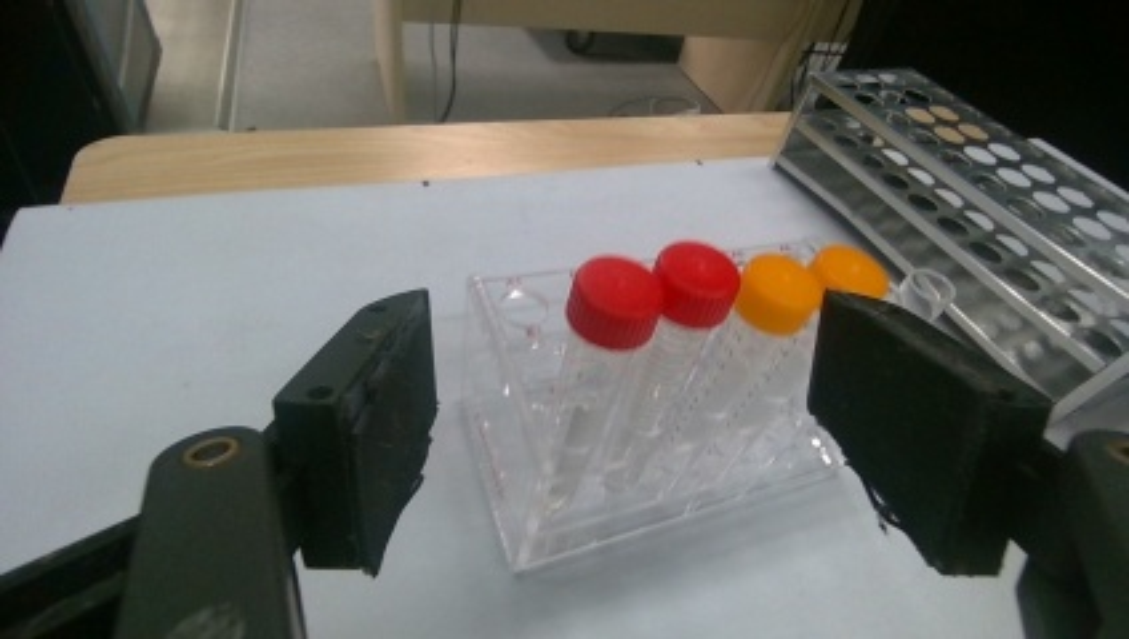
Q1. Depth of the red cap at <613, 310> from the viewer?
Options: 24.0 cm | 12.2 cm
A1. 12.2 cm

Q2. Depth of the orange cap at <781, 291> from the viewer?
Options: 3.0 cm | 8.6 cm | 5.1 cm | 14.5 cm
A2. 14.5 cm

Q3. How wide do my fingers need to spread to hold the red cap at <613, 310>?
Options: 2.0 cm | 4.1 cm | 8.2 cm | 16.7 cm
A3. 2.0 cm

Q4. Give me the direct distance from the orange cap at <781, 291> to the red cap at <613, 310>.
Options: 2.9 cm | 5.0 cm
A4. 5.0 cm

